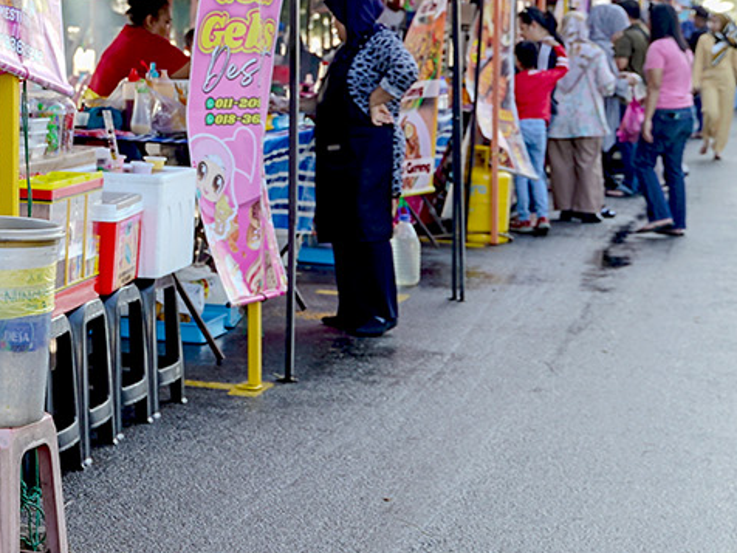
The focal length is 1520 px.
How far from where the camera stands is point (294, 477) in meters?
5.95

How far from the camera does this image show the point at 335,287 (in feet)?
33.2

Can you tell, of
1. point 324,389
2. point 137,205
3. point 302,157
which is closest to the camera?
point 137,205

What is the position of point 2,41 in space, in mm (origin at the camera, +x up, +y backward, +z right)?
(737, -4666, -1146)

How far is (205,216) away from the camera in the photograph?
22.5ft

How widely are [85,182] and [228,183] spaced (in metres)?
1.41

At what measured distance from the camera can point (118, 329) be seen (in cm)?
622

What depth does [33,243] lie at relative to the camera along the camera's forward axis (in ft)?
12.8

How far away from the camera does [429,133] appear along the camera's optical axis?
35.0ft

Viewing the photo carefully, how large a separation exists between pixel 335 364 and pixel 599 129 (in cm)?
669

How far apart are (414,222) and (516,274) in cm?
110

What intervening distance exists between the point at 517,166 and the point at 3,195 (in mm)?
7917

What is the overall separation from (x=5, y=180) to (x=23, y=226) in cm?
110

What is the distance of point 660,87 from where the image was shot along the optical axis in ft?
41.9

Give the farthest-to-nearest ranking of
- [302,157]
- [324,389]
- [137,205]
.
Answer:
1. [302,157]
2. [324,389]
3. [137,205]

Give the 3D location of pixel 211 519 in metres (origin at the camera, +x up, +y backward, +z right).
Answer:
(-0.84, -5.39, -0.55)

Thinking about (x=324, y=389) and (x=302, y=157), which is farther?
(x=302, y=157)

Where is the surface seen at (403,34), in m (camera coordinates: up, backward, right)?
(1.72, -10.95, 0.24)

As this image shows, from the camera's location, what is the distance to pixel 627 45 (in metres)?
17.2

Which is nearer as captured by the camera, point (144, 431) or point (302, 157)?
point (144, 431)

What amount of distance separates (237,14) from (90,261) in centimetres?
165

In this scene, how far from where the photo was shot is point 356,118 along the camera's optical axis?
26.3 ft
